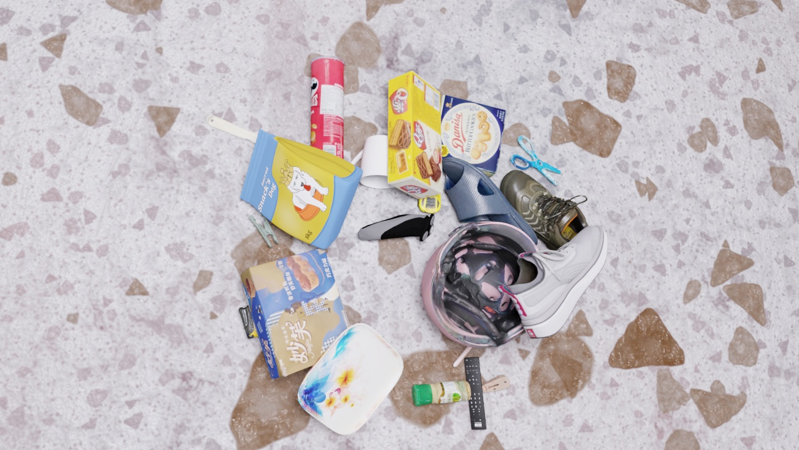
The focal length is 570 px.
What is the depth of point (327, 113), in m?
1.127
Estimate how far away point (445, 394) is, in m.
1.099
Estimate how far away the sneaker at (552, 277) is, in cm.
105.1
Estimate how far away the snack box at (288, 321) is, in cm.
106.6
